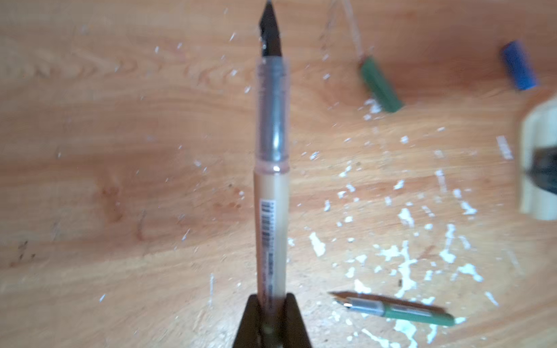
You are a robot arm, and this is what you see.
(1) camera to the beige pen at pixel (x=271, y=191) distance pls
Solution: About 7.2 centimetres.
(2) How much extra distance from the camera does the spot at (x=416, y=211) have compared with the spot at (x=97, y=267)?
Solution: About 7.5 centimetres.
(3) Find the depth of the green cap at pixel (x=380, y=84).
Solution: About 22.8 centimetres.
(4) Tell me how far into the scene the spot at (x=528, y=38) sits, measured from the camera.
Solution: About 31.2 centimetres.
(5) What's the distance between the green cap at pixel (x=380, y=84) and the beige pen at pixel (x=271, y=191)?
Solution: About 20.6 centimetres.
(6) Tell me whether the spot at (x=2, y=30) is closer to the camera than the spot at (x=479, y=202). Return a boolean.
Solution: True
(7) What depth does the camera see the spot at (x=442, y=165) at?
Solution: About 24.9 centimetres.
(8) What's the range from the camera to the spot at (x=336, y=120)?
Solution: About 22.2 centimetres.
